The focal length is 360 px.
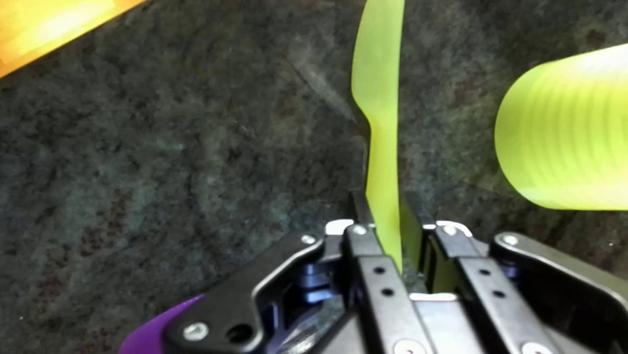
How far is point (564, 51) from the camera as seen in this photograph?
185mm

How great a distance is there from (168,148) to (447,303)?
5.18 inches

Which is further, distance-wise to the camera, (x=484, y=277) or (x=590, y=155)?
(x=590, y=155)

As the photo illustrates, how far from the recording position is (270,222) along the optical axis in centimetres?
17.0

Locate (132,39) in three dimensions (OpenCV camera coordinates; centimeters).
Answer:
(-8.2, -6.2, 16.1)

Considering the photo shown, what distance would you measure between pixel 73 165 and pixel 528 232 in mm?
220

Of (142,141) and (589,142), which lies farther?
(142,141)

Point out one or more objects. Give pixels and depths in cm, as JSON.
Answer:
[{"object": "yellow-green knife", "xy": [380, 88], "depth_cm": 17.1}]

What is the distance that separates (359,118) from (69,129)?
5.16 inches

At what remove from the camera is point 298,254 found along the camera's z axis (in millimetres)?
111

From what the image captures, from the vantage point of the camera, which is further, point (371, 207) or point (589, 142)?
point (371, 207)

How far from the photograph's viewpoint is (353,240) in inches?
4.76

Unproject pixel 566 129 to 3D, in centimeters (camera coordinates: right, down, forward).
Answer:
(10.0, -2.0, 14.4)

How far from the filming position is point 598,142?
0.13 m

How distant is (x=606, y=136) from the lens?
12.9cm

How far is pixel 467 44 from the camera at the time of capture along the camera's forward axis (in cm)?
17.9

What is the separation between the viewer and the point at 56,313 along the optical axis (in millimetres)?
160

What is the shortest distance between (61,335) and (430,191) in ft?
0.60
